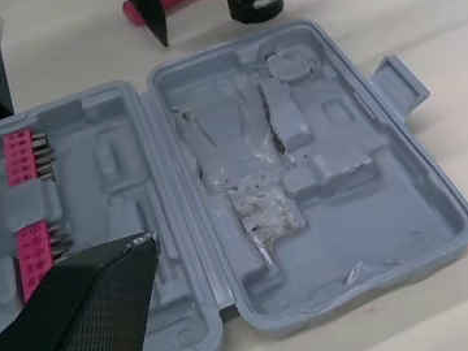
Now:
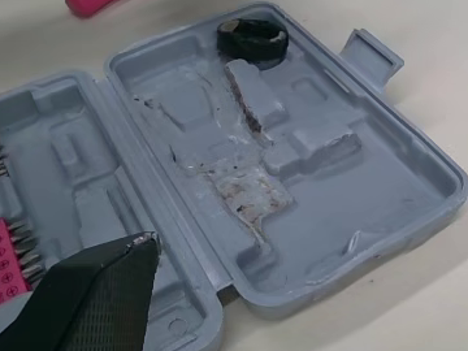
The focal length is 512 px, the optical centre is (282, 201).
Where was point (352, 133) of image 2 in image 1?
[371, 161]
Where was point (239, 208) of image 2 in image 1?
[255, 228]
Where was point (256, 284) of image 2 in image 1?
[259, 304]
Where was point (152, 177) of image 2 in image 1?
[178, 192]
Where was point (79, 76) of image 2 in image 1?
[124, 87]
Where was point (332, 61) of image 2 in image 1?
[361, 85]
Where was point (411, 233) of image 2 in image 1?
[411, 269]
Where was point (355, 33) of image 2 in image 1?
[386, 59]
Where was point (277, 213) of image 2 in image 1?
[289, 236]
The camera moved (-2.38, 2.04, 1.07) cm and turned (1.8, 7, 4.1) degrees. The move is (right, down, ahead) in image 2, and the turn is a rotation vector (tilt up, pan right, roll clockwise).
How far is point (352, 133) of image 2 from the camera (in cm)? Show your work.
Same point in image 1: (371, 161)
Lens distortion: small
With the camera's turn undone = (371, 161) rotated by (-1.8, -7, -4.1) degrees = (305, 174)
Disparity in x = 305 - 352 = -47 px
Pixels from centre = 305 - 282 = 23 px
Depth = (focal length * move right - pixels from centre * move ahead) / disparity = (512 * (-2.38) - 23 * 1.07) / (-47) = (-1218.56 - 24.61) / (-47) = -1243.17 / (-47) = 26.5 cm
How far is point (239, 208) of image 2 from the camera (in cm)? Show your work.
Same point in image 1: (255, 228)
Lens distortion: small
With the camera's turn undone = (255, 228) rotated by (-1.8, -7, -4.1) degrees = (194, 249)
Disparity in x = 194 - 239 = -45 px
Pixels from centre = 194 - 282 = -88 px
Depth = (focal length * move right - pixels from centre * move ahead) / disparity = (512 * (-2.38) - (-88) * 1.07) / (-45) = (-1218.56 - (-94.16)) / (-45) = -1124.4 / (-45) = 25.0 cm
